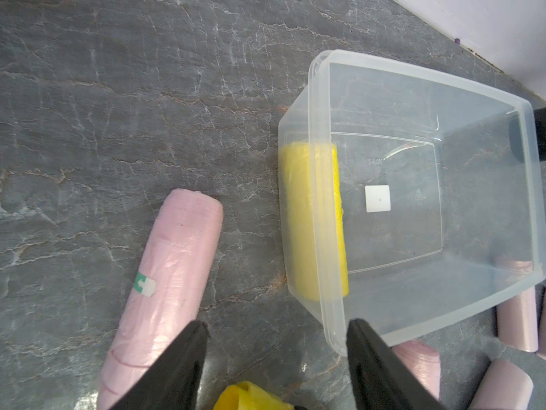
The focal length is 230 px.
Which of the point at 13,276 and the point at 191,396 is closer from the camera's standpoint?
the point at 191,396

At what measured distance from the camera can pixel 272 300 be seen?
0.751ft

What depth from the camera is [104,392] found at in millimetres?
139

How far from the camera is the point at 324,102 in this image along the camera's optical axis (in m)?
0.146

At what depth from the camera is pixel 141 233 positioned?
186 millimetres

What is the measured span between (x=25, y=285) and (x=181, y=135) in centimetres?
14.8

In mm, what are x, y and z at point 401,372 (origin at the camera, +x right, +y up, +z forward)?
(37, -45, 67)

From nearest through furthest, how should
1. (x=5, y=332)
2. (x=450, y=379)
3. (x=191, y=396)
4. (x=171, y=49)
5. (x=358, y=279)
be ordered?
(x=191, y=396) → (x=5, y=332) → (x=171, y=49) → (x=358, y=279) → (x=450, y=379)

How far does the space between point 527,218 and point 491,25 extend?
314mm

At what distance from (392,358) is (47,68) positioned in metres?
0.263

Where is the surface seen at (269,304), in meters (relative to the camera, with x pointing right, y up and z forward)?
(-0.003, -0.091, 0.228)

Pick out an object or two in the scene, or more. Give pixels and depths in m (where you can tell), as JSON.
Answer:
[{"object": "tabletop", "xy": [84, 106], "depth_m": 0.174}, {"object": "storage box", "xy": [456, 106]}]

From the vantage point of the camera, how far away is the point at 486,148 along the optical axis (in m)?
0.294

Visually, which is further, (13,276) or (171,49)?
(171,49)

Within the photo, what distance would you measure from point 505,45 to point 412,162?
1.040 feet

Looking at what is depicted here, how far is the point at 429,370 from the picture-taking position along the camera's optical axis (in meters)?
0.251

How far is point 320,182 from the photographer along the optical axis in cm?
14.5

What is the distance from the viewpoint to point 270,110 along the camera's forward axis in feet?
0.774
